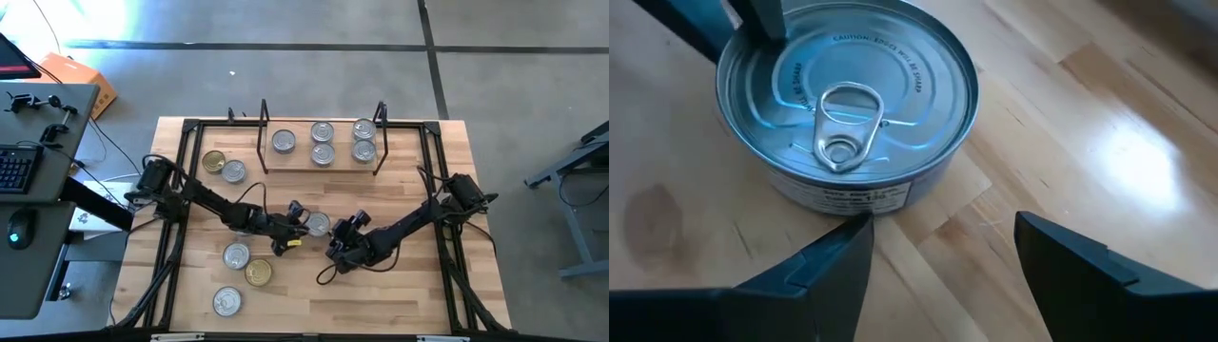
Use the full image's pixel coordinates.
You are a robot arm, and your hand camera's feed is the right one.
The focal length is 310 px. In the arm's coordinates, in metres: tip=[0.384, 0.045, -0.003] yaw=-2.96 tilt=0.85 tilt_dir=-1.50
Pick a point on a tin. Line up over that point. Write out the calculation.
Tin: pixel (847, 104)
Going straight down, the gripper lands at: (943, 232)
Error right in the image ~ -0.038 m
Error up in the image ~ 0.036 m
Image right, in the arm's axes = (cos(yaw), sin(yaw)) = (cos(-2.96), sin(-2.96)) = (-0.984, -0.181)
Image up, in the arm's axes = (-sin(yaw), cos(yaw)) = (0.181, -0.984)
Move = error right * image right + error up * image up = -0.038 * (-0.984, -0.181) + 0.036 * (0.181, -0.984) = (0.044, -0.029) m
Target = tip + move = (0.384, 0.045) + (0.044, -0.029) = (0.428, 0.016) m
Length of the move = sqrt(0.044**2 + (-0.029)**2) = 0.053 m
Lined up to begin with (within 0.02 m)? 0.053 >= 0.02, so no
